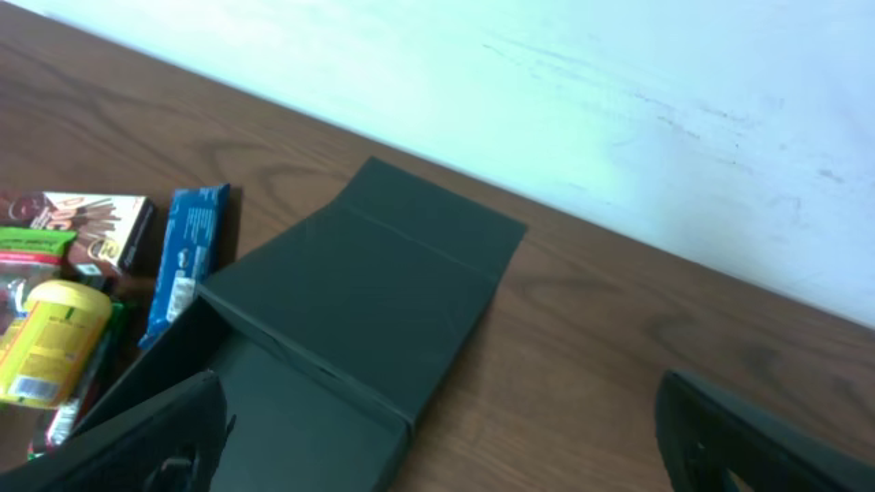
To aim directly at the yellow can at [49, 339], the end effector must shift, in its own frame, down.
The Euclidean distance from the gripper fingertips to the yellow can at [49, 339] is 382 millimeters.
